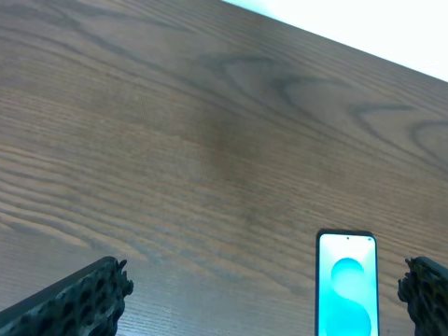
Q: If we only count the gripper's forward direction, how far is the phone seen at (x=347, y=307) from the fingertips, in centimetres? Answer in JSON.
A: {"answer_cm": 17.0}
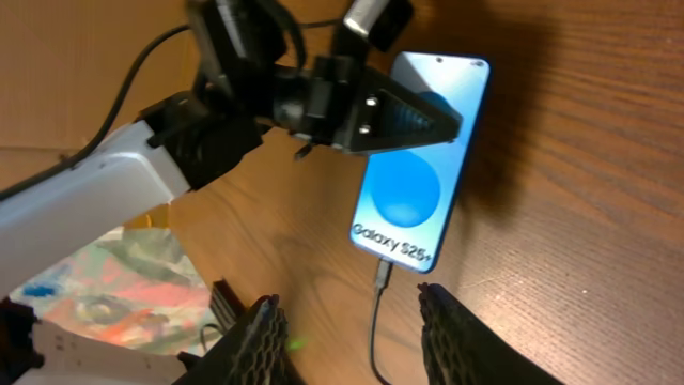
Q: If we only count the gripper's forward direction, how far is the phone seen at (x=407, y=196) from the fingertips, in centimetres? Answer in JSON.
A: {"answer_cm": 16.1}
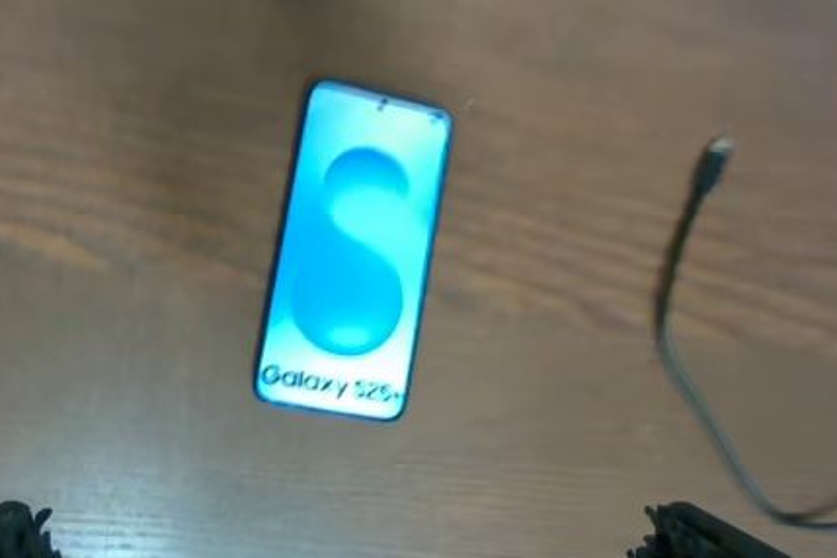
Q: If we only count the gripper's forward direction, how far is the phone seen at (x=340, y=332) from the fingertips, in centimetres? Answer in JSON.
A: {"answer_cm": 19.8}
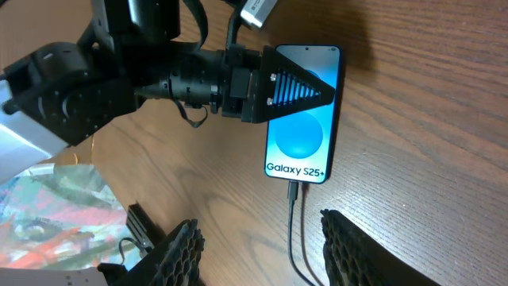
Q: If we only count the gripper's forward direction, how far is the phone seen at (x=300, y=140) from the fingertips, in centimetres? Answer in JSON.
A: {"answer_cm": 19.9}
